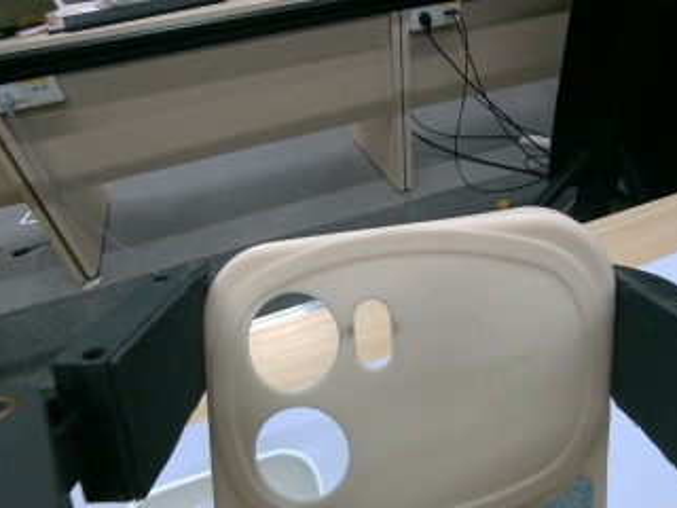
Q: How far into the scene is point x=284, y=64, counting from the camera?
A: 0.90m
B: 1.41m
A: B
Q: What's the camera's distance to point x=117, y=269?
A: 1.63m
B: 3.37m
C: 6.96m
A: A
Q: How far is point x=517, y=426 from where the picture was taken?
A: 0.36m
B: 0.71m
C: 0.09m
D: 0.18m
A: C
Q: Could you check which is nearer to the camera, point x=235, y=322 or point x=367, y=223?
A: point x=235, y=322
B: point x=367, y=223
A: A
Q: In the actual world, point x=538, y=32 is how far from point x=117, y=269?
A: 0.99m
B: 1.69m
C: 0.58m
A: B
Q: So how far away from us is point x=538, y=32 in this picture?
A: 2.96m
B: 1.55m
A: B
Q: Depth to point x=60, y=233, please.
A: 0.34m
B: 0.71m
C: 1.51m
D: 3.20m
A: C
